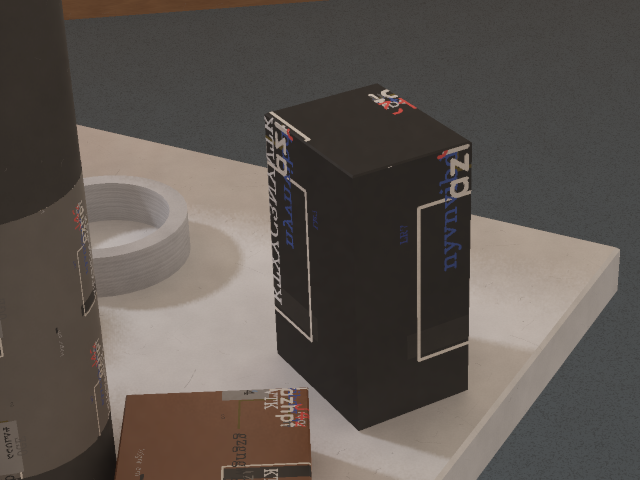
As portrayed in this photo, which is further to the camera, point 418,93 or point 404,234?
point 418,93

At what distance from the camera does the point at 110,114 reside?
3174mm

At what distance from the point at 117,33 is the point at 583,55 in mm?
1047

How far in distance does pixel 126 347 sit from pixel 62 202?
0.667 feet

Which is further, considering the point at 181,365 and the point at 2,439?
the point at 181,365

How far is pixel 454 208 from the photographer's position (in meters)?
0.689

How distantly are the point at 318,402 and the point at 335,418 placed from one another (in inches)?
0.60

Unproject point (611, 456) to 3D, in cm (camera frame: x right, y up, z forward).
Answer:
(39.8, -29.6, 214.1)

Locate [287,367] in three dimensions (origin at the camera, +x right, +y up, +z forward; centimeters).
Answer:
(-1.6, -6.2, 76.4)

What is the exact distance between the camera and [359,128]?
0.693 metres

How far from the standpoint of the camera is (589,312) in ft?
2.730

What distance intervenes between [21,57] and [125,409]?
0.611 feet

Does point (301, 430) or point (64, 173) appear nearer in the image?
point (64, 173)

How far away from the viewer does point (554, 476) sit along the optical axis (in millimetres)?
2107

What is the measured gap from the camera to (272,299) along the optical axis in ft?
2.691

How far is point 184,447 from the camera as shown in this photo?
0.653 meters

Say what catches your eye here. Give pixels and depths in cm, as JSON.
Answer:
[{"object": "box", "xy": [370, 251], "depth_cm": 67.4}]

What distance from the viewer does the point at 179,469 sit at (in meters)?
0.640
